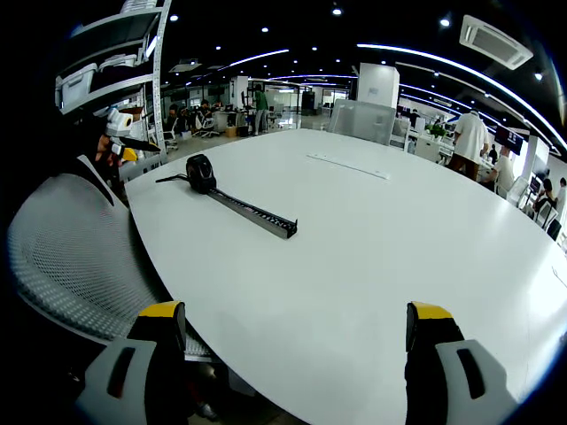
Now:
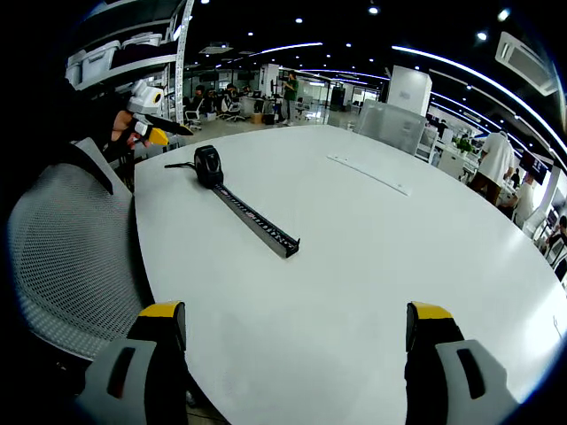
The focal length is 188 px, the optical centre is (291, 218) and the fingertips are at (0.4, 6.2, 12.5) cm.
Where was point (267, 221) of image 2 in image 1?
[265, 211]
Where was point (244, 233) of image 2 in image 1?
[243, 224]
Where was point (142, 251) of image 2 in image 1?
[148, 254]
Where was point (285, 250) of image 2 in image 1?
[286, 231]
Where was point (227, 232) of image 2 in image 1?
[229, 226]
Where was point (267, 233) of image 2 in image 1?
[266, 220]
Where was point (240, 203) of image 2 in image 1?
[236, 201]
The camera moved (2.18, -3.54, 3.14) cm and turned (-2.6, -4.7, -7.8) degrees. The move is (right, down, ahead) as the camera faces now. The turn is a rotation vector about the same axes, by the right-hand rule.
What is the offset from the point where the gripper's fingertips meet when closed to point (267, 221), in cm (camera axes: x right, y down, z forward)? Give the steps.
Same point in image 1: (265, 211)
Lens distortion: small
With the camera's turn undone = (265, 211) rotated by (2.6, 4.7, 7.8) degrees = (282, 200)
Shift in y = 200 - 221 = -21 px
Pixels from centre = 200 - 218 = -18 px
Depth = (focal length · move down - pixels from centre · move ahead) / shift = (188 · (-3.54) - (-18) · 3.14) / (-21) = (-665.52 - (-56.52)) / (-21) = -609 / (-21) = 29.0 cm
Right of the camera ≈ -3.6 cm
Down from the camera ≈ 0.6 cm
From the fingertips = (right, down, depth) - fingertips = (-3.6, 0.6, 29.0) - (0.4, 6.2, 12.5) = (-4.0, -5.6, 16.5) cm
Between the fingers? no
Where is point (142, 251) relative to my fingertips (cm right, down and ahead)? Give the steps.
Same point in image 1: (148, 254)
Lens distortion: too large to triangulate
Depth by eye ≈ 23.0 cm
Right of the camera ≈ -24.0 cm
Down from the camera ≈ 5.3 cm
From the fingertips = (right, down, depth) - fingertips = (-24.0, 5.3, 23.0) - (0.4, 6.2, 12.5) = (-24.4, -0.9, 10.5) cm
Between the fingers? no
